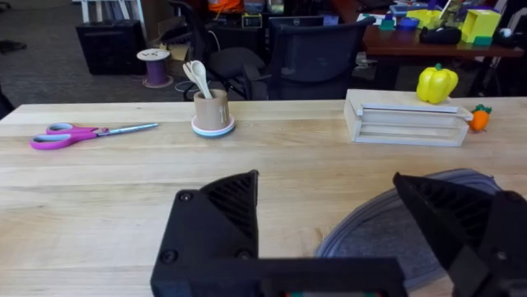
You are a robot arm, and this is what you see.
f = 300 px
How much is the width of the yellow toy pepper in millimetres?

56mm

Please report the distance between the lens and the yellow toy pepper. Answer in millimetres.

496mm

